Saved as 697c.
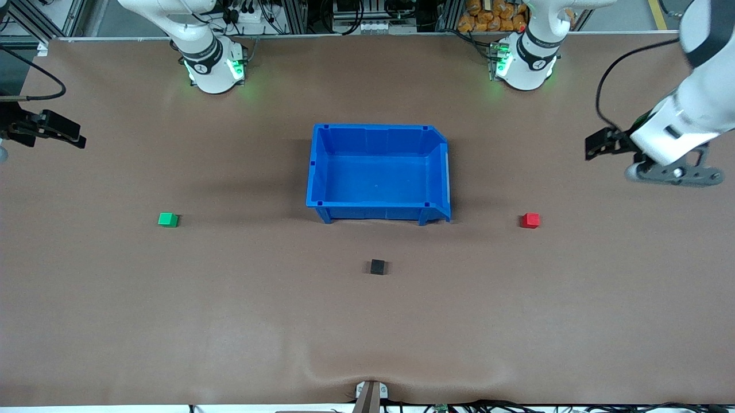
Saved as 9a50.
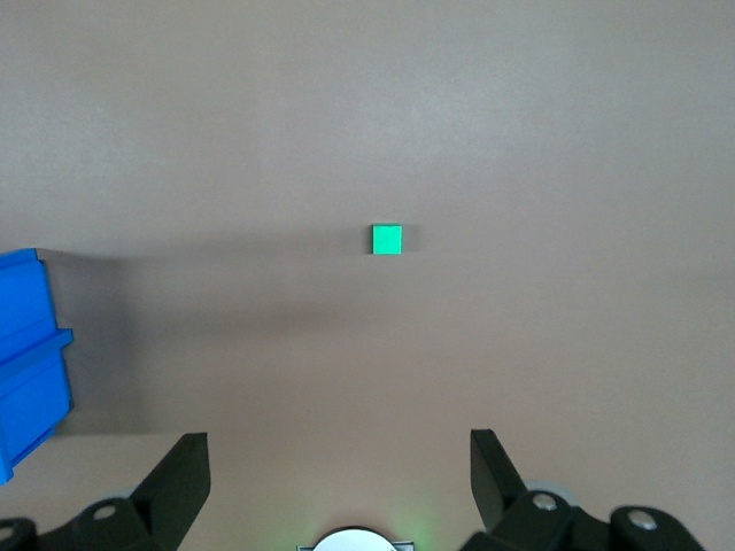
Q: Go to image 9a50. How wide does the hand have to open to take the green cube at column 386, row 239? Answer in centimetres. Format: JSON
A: {"result_cm": 3.8}
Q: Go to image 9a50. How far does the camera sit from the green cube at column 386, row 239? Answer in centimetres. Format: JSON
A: {"result_cm": 56.2}
